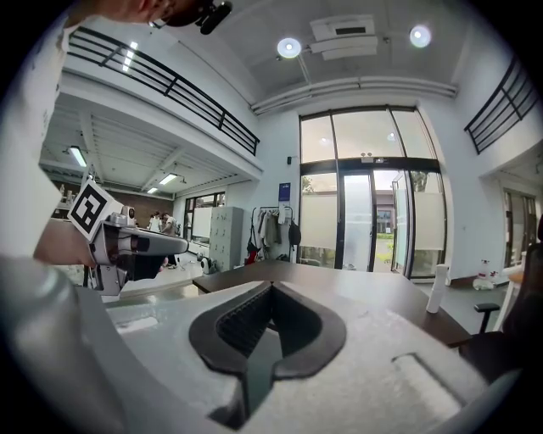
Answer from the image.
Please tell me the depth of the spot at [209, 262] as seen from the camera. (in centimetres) 305.2
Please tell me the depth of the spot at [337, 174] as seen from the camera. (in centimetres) 261.7
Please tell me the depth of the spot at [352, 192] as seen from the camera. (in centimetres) 251.0
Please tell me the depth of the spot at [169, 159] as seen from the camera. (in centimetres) 216.4
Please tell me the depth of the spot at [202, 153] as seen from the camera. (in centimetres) 191.0
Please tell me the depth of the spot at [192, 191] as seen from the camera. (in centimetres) 459.4
